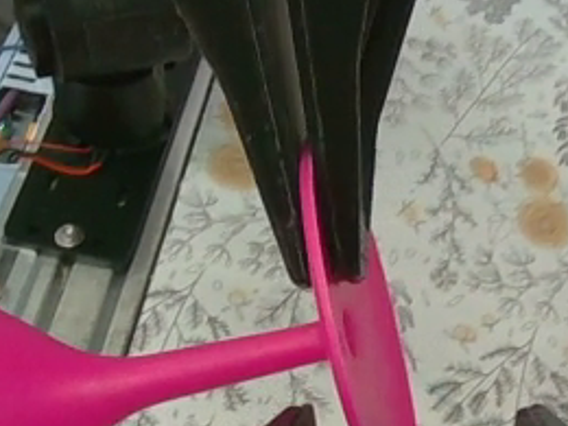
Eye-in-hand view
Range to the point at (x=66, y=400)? 16.2 cm.
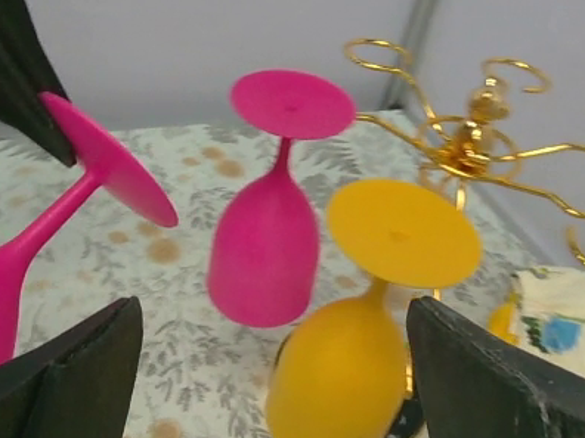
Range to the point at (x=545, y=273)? 67.2 cm.
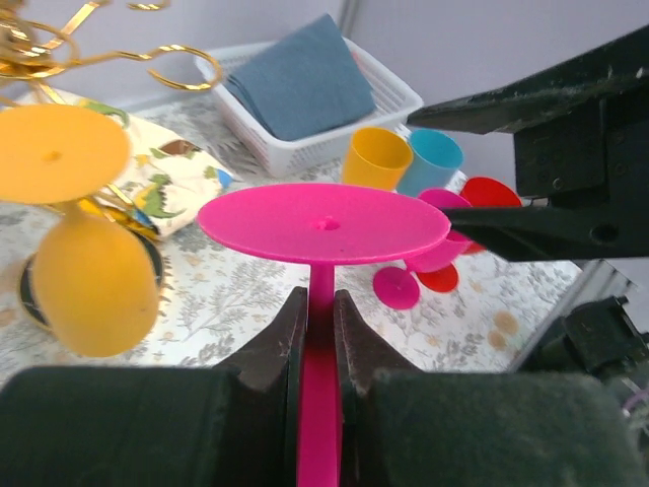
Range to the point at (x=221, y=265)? 53.4 cm.
